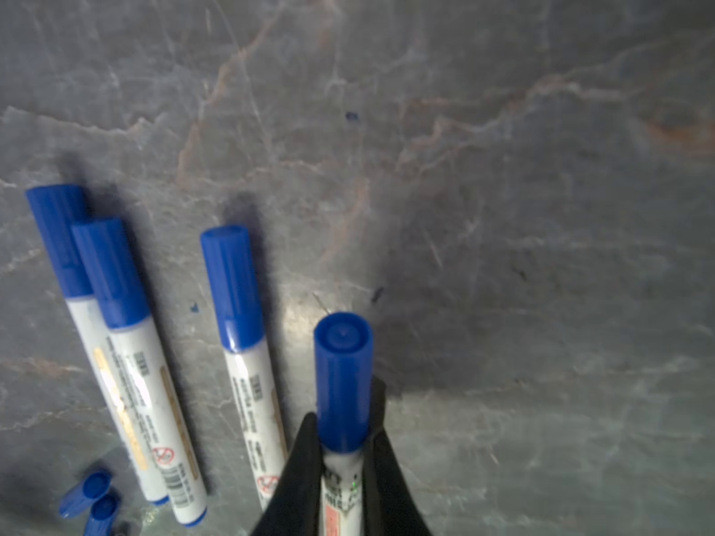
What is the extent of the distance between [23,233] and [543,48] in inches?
6.82

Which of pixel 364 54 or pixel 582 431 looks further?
pixel 582 431

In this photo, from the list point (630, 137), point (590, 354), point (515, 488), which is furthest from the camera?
point (515, 488)

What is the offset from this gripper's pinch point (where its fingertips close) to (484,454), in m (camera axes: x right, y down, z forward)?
(0.049, 0.011, 0.011)

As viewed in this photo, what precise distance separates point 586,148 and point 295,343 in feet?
0.304

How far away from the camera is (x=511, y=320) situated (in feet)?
0.283

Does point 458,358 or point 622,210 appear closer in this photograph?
point 622,210

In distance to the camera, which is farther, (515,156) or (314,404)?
(314,404)

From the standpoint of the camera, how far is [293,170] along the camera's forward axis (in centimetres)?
8.0

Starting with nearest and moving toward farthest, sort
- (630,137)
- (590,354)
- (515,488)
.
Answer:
(630,137), (590,354), (515,488)

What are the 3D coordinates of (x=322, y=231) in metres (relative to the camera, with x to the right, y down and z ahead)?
(-0.010, -0.010, 0.085)

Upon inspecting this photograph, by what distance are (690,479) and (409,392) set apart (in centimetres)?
8.3

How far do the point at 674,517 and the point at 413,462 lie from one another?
0.260 ft

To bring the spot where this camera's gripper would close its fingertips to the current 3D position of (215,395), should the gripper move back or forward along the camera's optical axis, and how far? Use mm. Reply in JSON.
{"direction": "forward", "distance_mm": 25}

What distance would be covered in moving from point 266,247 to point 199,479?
0.381 ft

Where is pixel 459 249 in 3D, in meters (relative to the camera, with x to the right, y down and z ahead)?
(0.027, -0.005, 0.081)

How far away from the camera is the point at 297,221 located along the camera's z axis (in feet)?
0.281

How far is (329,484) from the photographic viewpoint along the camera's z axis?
82 millimetres

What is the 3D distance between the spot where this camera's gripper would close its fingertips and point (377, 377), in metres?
0.020

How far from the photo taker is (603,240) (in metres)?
0.075

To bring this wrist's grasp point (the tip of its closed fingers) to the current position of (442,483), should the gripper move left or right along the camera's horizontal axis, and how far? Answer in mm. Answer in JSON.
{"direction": "right", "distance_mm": 38}

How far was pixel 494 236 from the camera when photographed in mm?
78

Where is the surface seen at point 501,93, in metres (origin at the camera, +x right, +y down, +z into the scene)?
(0.031, -0.036, 0.066)

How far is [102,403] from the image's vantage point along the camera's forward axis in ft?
0.452

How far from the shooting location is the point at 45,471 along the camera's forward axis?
17.5cm

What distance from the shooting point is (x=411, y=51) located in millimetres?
66
